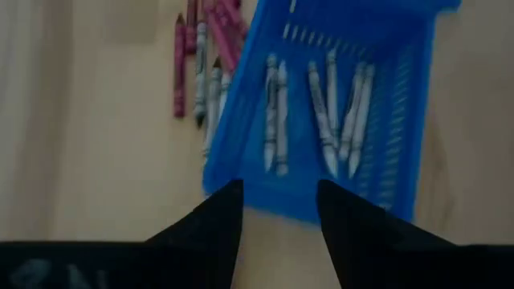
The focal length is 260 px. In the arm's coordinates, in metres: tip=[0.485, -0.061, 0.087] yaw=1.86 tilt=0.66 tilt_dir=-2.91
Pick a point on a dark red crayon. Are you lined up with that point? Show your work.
Dark red crayon: at (179, 87)
Going straight down, the gripper lands at: (275, 199)
Gap right in the picture ≈ -0.068 m
Gap up in the picture ≈ 0.090 m
Picture right, in the arm's axes = (cos(yaw), sin(yaw)) = (cos(1.86), sin(1.86)) = (-0.285, 0.958)
Picture up, in the arm's axes = (-sin(yaw), cos(yaw)) = (-0.958, -0.285)
Move = gap right · picture right + gap up · picture up = -0.068 · (-0.285, 0.958) + 0.090 · (-0.958, -0.285) = (-0.067, -0.091) m
Target = tip + move = (0.485, -0.061) + (-0.067, -0.091) = (0.418, -0.152) m
Length of the move = √((-0.067)² + (-0.091)²) = 0.113 m
Lined up (within 0.02 m)? 0.113 ≥ 0.02, so no
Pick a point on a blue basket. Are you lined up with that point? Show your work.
Blue basket: at (381, 30)
Going straight down, the gripper lands at: (275, 199)
Gap right in the picture ≈ 0.082 m
Gap up in the picture ≈ 0.125 m
Picture right, in the arm's axes = (cos(yaw), sin(yaw)) = (cos(1.86), sin(1.86)) = (-0.285, 0.958)
Picture up, in the arm's axes = (-sin(yaw), cos(yaw)) = (-0.958, -0.285)
Move = gap right · picture right + gap up · picture up = 0.082 · (-0.285, 0.958) + 0.125 · (-0.958, -0.285) = (-0.143, 0.043) m
Target = tip + move = (0.485, -0.061) + (-0.143, 0.043) = (0.342, -0.018) m
Length of the move = √((-0.143)² + 0.043²) = 0.149 m
Lined up (within 0.02 m)? 0.149 ≥ 0.02, so no
